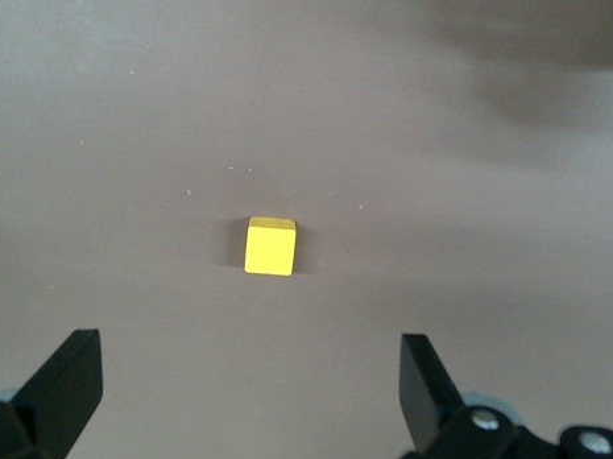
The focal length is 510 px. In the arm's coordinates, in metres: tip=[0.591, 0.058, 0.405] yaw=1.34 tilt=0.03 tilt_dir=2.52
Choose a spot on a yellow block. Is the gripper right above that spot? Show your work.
Yellow block: at (270, 245)
Spot straight below the gripper: (271, 183)
Error right in the picture ≈ 0.000 m
Error up in the picture ≈ -0.060 m
Picture right, in the arm's axes = (cos(yaw), sin(yaw)) = (cos(1.34), sin(1.34)) = (0.229, 0.973)
Picture up, in the arm's axes = (-sin(yaw), cos(yaw)) = (-0.973, 0.229)
Move = error right × picture right + error up × picture up = 0.000 × (0.229, 0.973) + (-0.060) × (-0.973, 0.229) = (0.058, -0.014) m
Goal = tip + move = (0.591, 0.058) + (0.058, -0.014) = (0.649, 0.044) m
Distance to move = √(0.058² + (-0.014)²) = 0.060 m
Lined up (within 0.02 m)? 0.060 ≥ 0.02, so no
